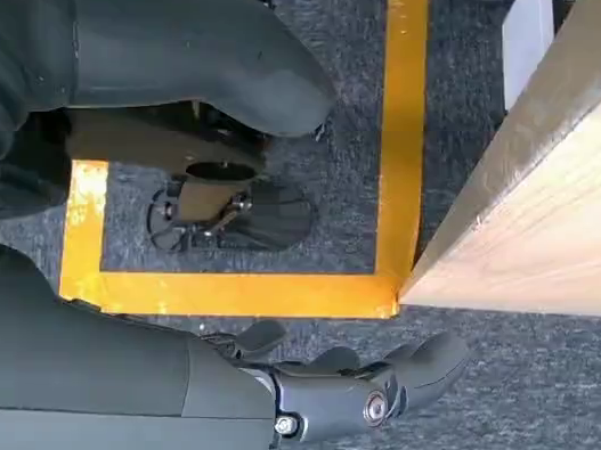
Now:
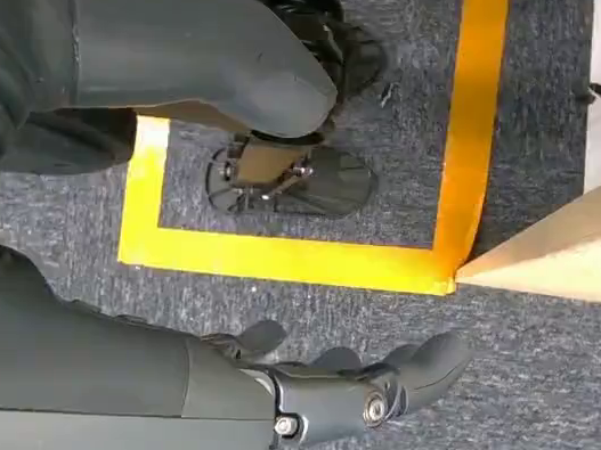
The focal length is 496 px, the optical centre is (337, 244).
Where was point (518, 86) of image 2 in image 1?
[442, 116]
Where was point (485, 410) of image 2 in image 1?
[437, 427]
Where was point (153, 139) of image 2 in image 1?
[88, 185]
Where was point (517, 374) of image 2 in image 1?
[464, 388]
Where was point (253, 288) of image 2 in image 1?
[201, 326]
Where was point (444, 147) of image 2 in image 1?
[378, 176]
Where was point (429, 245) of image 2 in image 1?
[371, 271]
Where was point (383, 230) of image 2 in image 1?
[326, 259]
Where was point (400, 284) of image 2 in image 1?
[346, 310]
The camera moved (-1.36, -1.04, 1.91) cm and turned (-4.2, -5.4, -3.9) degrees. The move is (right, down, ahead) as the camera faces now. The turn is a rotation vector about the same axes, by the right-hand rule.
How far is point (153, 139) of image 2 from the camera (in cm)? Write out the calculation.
Same point in image 1: (88, 185)
Lens distortion: small
With the camera's turn undone = (88, 185) rotated by (4.2, 5.4, 3.9) degrees = (147, 136)
Parallax in x = 147 - 153 = -6 px, too small to triangulate
Estimated depth ≈ 79.4 cm
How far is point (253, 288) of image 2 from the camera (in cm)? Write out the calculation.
Same point in image 1: (201, 326)
Lens distortion: small
With the camera's turn undone = (201, 326) rotated by (4.2, 5.4, 3.9) degrees = (247, 280)
Parallax in y = 280 - 288 = -8 px, too small to triangulate
Estimated depth ≈ 75.3 cm
